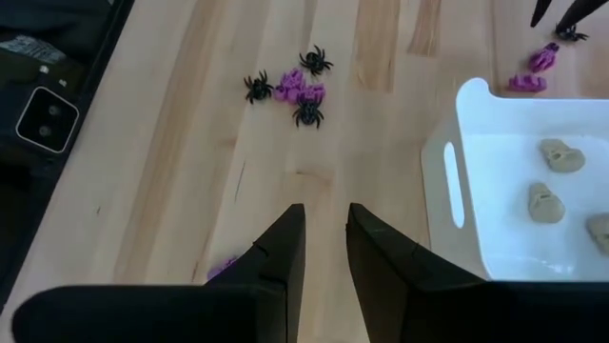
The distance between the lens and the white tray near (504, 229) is 9.9 inches.
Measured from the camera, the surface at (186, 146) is 10.6 inches away.
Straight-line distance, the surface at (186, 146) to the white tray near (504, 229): 10.8 inches.
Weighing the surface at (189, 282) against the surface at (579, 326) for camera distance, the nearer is the surface at (579, 326).
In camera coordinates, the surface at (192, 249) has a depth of 9.6 inches.
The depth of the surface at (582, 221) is 9.9 inches.
